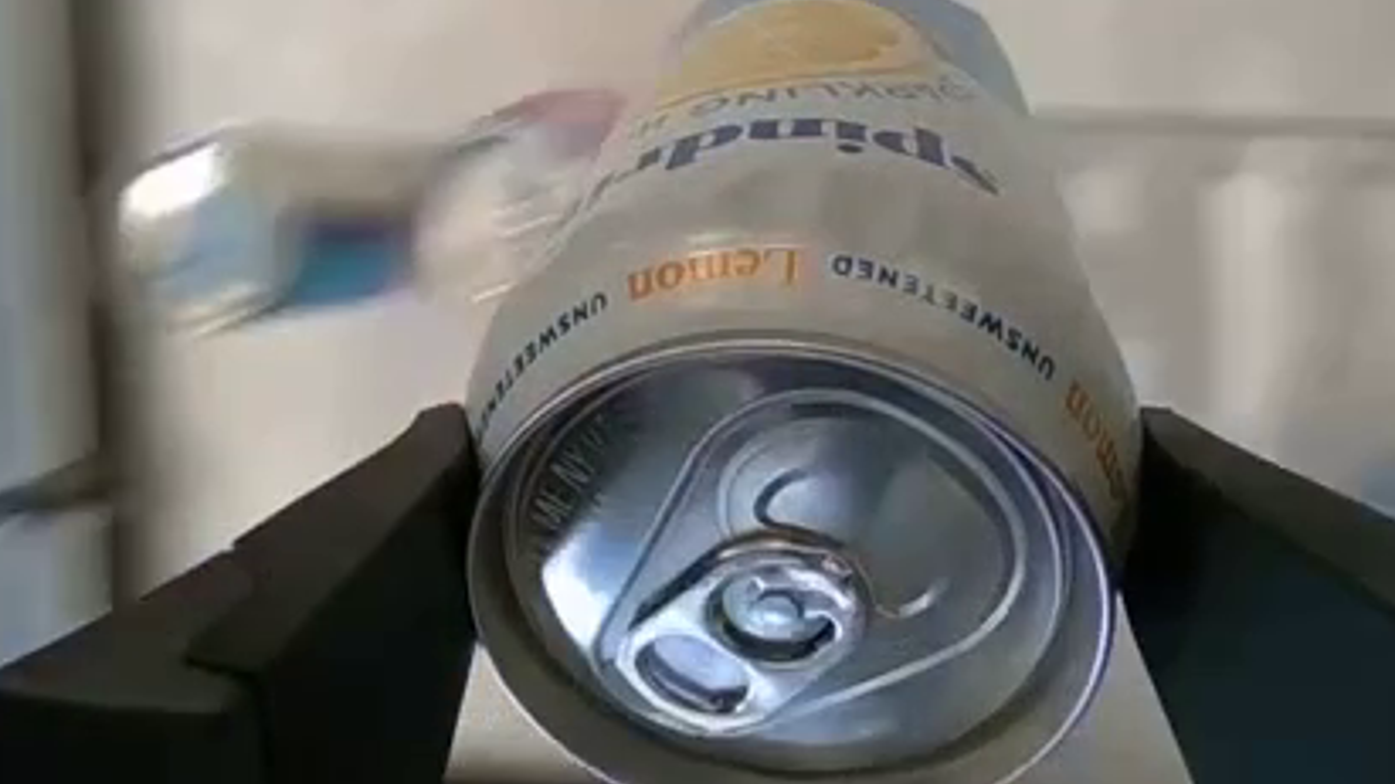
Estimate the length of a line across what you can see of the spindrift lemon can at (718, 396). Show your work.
Real size ≈ 5.8 cm
Opposite edges: (466, 401), (1131, 389)
Size in the image = √((1131 - 466)² + (401 - 389)²) = 665 px
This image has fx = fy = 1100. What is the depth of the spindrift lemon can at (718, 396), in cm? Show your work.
Distance from the camera = focal length × real size / size in the image = 1100 × 5.8 / 665 = 9.6 cm
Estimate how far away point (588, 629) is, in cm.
9.8
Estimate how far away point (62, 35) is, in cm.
44.0
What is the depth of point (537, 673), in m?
0.101
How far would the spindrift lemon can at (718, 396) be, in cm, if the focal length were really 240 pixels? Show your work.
Distance from the camera = focal length × real size / size in the image = 240 × 5.8 / 665 = 2.1 cm
